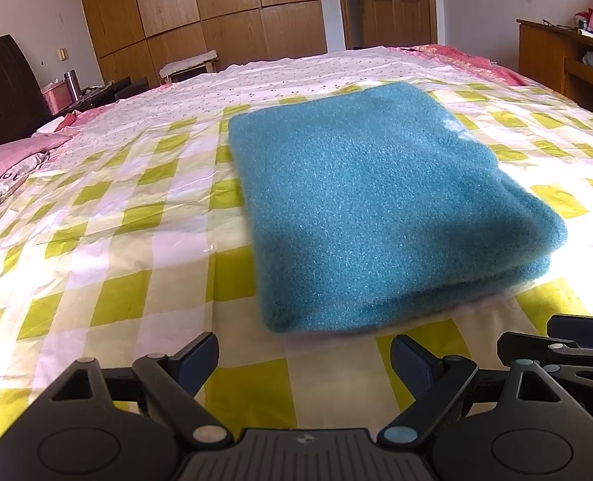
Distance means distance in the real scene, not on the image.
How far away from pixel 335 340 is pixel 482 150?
0.593 ft

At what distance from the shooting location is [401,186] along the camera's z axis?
0.199 m

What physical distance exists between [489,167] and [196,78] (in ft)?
3.988

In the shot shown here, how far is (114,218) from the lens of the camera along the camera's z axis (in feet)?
1.125

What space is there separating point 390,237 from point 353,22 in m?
2.962

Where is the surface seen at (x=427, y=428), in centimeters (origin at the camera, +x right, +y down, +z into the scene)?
(2.8, 4.0, 5.7)

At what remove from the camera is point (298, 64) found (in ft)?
3.077

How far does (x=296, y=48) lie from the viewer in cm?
206.7

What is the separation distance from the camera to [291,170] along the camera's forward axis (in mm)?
215

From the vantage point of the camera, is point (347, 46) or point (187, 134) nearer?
point (187, 134)

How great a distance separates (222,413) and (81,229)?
0.306 meters

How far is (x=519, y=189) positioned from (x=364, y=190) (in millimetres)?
115

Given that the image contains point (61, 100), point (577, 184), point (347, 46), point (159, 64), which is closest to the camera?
point (577, 184)

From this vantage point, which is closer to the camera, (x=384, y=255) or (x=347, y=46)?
(x=384, y=255)

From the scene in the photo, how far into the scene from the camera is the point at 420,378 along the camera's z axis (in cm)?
9.9

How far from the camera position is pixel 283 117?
0.296 m

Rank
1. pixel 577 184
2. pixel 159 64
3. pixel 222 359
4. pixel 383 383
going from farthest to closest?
pixel 159 64
pixel 577 184
pixel 222 359
pixel 383 383

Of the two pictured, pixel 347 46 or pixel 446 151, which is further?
pixel 347 46

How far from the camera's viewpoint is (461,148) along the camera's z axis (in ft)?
0.717

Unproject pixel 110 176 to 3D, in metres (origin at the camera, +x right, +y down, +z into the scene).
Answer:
(-0.293, -0.105, 0.446)

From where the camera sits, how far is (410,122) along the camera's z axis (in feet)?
0.843

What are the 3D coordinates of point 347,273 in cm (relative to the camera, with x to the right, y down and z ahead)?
(2.6, 1.7, 16.5)

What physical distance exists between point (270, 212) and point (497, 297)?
0.167 m
